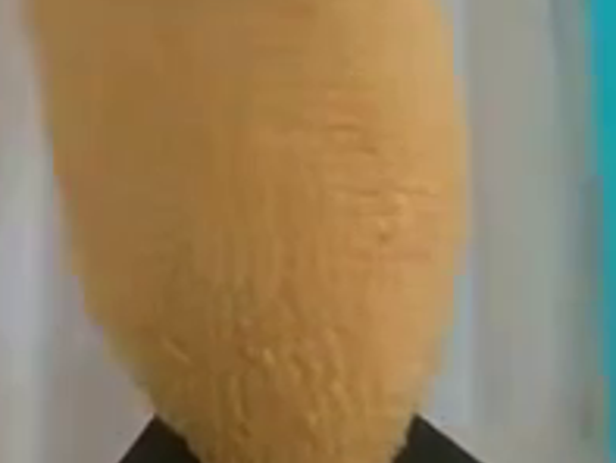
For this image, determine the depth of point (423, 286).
approximately 89 millimeters
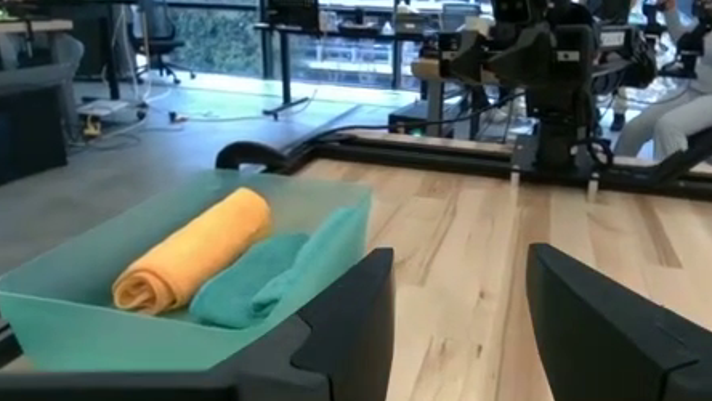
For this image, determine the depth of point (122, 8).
approximately 3518 millimeters
